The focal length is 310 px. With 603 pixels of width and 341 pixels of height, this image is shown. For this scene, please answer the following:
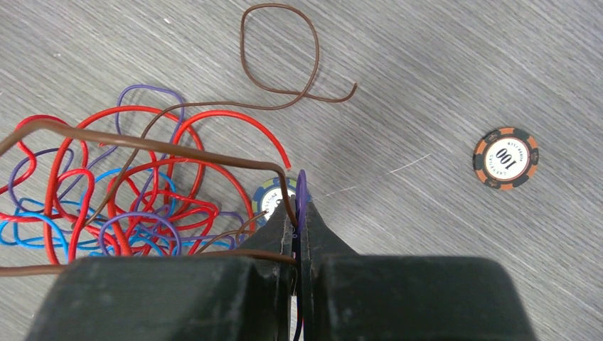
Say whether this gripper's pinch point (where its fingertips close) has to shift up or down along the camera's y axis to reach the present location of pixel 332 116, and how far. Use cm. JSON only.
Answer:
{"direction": "up", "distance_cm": 5.2}

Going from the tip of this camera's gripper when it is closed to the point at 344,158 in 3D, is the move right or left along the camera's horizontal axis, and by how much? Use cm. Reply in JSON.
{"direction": "right", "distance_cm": 3.0}

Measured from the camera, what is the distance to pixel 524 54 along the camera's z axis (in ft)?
0.615

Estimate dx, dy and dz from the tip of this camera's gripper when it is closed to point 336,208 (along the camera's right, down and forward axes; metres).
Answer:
(0.026, 0.008, 0.058)

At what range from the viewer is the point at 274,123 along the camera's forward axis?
7.88 inches

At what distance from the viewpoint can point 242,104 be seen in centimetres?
19.7

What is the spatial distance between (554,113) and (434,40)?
8.9cm

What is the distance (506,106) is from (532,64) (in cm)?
2.9

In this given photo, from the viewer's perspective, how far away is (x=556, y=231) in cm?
20.5

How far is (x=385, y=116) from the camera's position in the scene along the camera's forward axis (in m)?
0.197

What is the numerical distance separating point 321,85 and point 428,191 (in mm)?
99

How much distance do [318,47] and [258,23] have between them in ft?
0.131

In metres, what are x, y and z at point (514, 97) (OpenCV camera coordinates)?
(0.133, -0.047, 0.192)

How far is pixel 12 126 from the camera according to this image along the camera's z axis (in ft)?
0.678

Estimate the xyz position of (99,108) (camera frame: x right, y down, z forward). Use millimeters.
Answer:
(-135, -42, 202)

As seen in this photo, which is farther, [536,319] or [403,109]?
[536,319]

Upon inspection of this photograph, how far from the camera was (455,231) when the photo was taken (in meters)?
0.208

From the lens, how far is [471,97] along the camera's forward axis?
7.59 inches

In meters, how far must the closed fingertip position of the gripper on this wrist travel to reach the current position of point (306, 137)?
0.065

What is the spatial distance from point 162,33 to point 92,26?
0.149 feet

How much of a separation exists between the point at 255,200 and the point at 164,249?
0.231ft

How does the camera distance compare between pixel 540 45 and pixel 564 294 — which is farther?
pixel 564 294

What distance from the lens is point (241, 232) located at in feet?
0.694

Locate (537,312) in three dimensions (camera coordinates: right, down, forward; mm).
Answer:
(165, 100, 215)

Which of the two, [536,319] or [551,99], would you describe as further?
[536,319]
